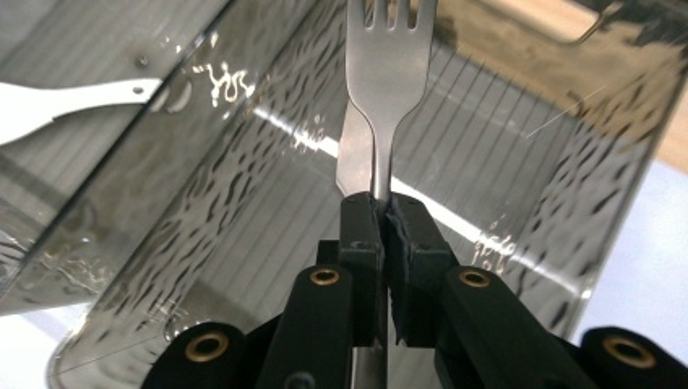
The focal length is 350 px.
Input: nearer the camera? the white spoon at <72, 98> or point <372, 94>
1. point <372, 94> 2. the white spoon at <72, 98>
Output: 1
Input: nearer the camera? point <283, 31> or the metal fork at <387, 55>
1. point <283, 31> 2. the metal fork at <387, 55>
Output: 2
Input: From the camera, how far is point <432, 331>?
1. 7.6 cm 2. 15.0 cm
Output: 1
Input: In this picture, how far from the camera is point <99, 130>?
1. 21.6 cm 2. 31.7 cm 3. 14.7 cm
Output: 1
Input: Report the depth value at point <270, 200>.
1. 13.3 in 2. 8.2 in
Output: 2
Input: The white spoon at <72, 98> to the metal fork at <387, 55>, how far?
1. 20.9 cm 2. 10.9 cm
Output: 1
